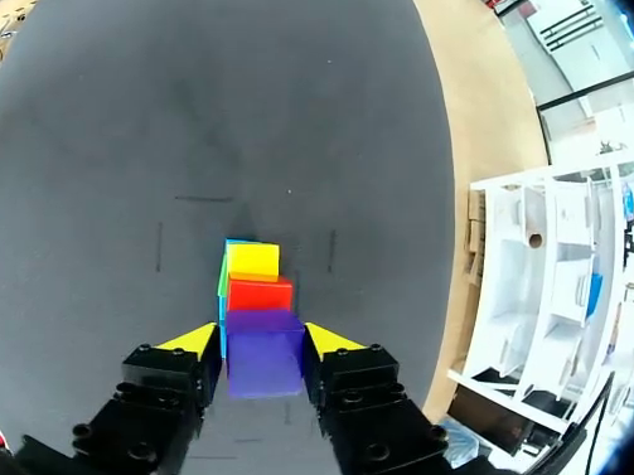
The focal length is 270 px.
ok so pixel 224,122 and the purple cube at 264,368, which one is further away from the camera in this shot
pixel 224,122
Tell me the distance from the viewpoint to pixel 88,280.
18.0 cm
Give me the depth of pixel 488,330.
121.3 cm
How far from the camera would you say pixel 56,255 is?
16.6 cm
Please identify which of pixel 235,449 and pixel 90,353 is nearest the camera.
pixel 90,353
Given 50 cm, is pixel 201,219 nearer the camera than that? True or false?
true
